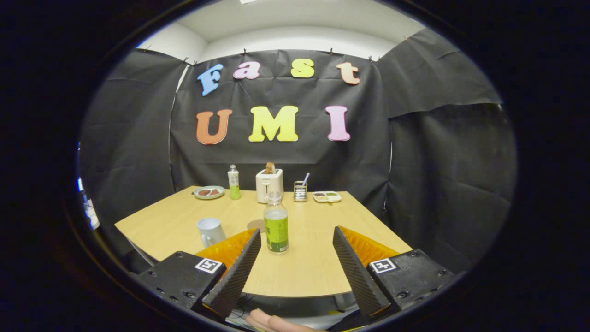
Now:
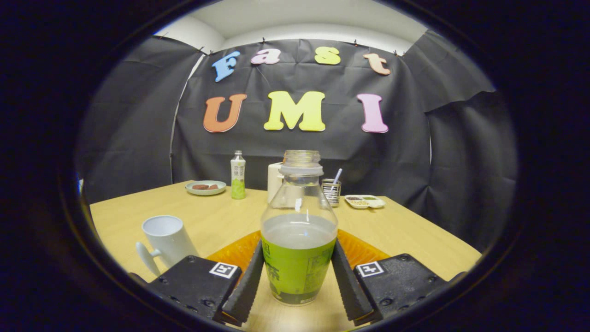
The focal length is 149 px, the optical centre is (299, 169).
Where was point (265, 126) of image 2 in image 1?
[250, 138]
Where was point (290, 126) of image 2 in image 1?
[270, 138]
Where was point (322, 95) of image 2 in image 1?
[296, 108]
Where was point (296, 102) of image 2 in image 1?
[274, 116]
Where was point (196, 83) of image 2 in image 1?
[184, 97]
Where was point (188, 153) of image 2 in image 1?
[186, 162]
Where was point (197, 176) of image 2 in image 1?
[196, 182]
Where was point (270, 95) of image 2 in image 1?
[252, 110]
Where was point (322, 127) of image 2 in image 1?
[296, 138]
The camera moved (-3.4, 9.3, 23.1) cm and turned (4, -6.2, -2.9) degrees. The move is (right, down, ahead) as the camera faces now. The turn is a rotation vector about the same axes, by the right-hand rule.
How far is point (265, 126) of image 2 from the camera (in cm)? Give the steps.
Match in image 1: (250, 138)
Lens distortion: too large to triangulate
Depth ≈ 82.0 cm
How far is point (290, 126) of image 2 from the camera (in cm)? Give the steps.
Match in image 1: (270, 138)
Lens distortion: too large to triangulate
Depth ≈ 81.2 cm
